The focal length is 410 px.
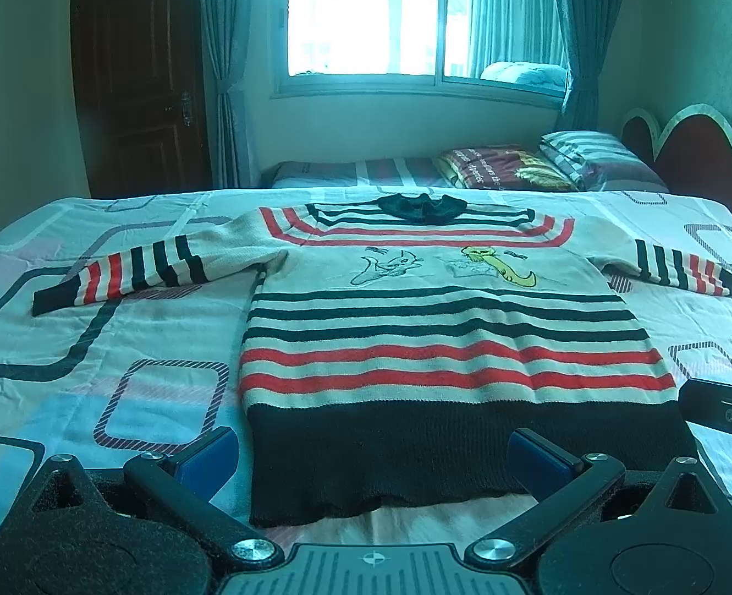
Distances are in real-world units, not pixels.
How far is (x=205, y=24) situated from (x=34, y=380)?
6.482 ft

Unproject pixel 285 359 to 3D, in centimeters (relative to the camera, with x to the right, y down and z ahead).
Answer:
(-7.3, 5.4, 35.9)

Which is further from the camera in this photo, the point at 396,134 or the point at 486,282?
the point at 396,134

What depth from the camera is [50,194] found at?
5.752 feet

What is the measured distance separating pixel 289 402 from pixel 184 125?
2178mm

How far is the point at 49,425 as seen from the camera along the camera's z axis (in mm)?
266

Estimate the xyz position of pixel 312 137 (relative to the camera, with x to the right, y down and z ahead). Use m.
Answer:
(-0.289, -0.870, 2.090)

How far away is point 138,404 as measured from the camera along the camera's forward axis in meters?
0.312

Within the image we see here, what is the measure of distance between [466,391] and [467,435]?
0.156 ft

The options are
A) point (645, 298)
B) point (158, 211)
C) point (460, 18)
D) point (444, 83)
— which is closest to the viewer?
point (645, 298)

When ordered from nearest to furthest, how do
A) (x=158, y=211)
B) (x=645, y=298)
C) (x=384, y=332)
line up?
(x=384, y=332) < (x=645, y=298) < (x=158, y=211)

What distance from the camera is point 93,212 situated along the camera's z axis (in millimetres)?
709

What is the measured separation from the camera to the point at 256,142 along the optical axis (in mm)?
2060

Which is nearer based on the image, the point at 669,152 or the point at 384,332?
the point at 384,332

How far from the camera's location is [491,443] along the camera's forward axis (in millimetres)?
283

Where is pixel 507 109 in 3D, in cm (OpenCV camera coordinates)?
(79.3, -108.9, 207.4)

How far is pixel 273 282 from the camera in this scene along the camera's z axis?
476mm

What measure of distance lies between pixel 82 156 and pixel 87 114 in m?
0.265

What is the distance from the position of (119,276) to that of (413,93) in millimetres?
1954

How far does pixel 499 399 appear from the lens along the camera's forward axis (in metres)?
0.318

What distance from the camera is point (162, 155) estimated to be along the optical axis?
6.712ft

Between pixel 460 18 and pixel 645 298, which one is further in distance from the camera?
pixel 460 18

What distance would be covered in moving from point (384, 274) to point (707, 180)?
1.899 meters
